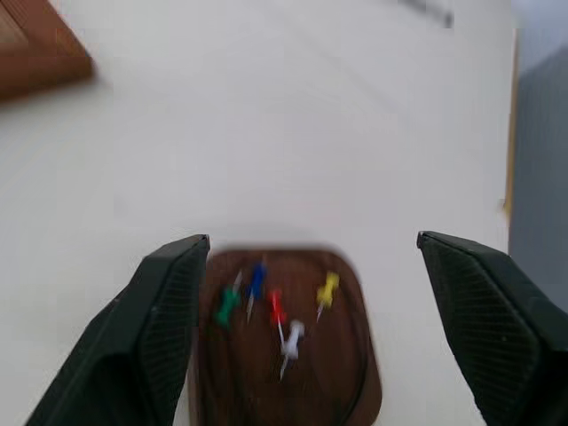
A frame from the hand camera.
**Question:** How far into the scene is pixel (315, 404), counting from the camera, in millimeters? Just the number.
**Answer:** 170

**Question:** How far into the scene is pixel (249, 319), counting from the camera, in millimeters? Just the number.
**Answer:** 171

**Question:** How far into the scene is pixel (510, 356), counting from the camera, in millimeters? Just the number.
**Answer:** 62

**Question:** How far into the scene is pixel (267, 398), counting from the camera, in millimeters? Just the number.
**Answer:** 161

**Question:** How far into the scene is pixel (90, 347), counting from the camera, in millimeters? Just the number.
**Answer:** 59

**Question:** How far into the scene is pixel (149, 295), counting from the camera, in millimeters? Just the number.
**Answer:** 66

